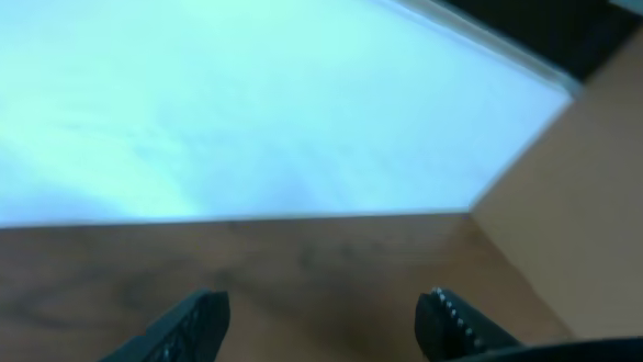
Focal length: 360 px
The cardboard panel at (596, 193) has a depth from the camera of 71 centimetres.
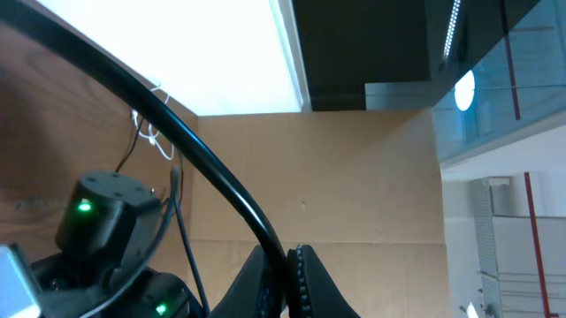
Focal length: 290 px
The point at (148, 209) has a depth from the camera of 25 centimetres.
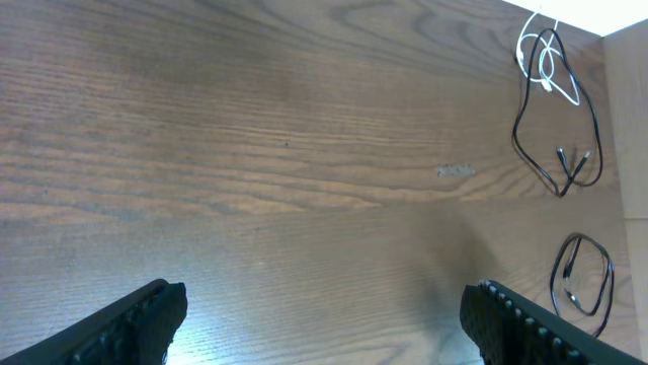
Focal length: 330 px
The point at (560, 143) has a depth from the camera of 62 centimetres.
